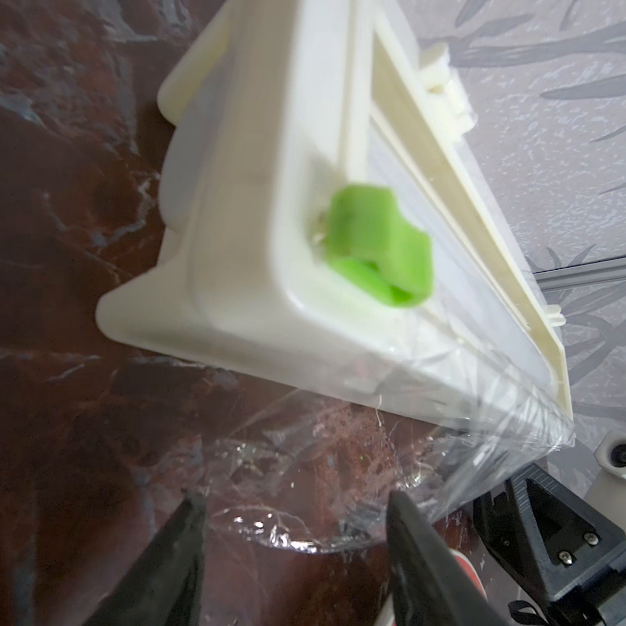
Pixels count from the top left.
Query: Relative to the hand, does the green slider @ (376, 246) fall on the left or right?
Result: Right
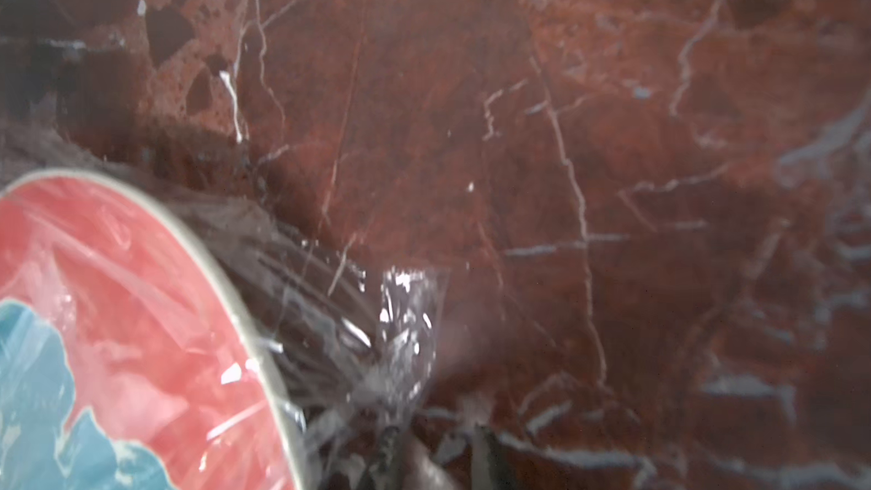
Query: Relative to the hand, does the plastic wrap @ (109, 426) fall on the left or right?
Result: Left
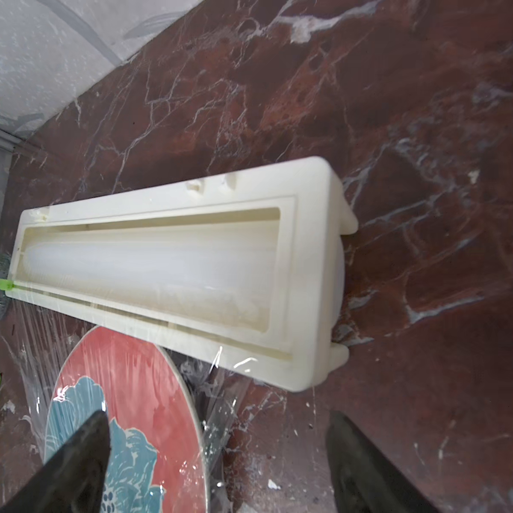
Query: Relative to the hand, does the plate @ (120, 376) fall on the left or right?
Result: Left
